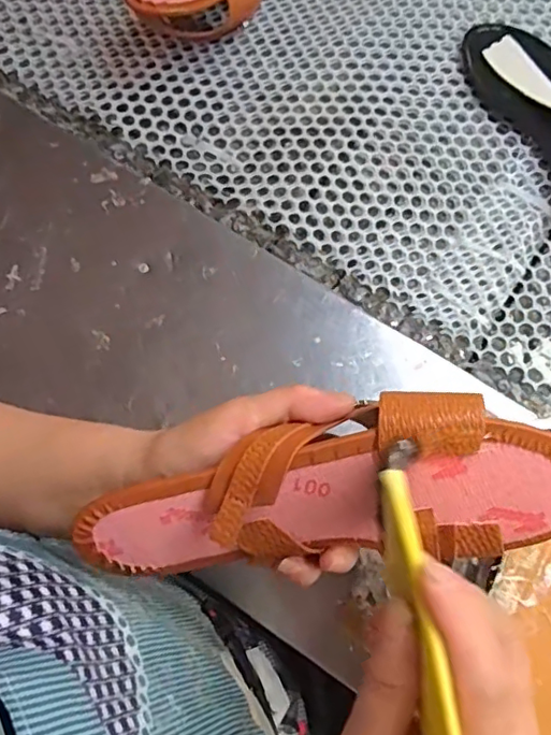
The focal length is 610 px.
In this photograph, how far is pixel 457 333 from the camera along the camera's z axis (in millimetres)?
489

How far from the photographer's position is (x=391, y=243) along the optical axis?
20.45 inches

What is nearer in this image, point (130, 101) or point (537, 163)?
point (537, 163)

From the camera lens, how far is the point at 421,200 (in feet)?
1.74

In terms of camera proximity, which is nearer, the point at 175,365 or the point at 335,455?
the point at 335,455

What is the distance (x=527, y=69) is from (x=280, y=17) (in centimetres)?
24.8

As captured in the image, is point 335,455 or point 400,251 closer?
point 335,455

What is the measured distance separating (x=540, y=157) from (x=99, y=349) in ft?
1.37

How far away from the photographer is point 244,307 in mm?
496

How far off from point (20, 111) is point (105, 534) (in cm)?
44.1

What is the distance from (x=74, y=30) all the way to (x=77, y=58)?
0.04 meters

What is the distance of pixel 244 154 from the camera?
564mm

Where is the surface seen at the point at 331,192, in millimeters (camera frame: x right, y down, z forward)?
(52, -155, 538)

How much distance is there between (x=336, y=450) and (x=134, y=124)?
43.8 centimetres

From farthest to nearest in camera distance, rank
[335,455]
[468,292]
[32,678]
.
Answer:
1. [468,292]
2. [335,455]
3. [32,678]

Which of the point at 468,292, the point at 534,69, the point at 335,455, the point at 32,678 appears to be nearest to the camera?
the point at 32,678

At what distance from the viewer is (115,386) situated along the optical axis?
50.3 cm

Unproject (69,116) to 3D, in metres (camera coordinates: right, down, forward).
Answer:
(-0.188, -0.234, 0.602)

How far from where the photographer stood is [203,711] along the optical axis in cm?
30.1

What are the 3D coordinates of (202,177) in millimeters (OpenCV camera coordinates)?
(-62, -170, 561)

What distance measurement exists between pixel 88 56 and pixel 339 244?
0.32 m

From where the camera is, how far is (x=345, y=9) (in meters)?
0.61

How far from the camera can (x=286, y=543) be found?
0.959 ft
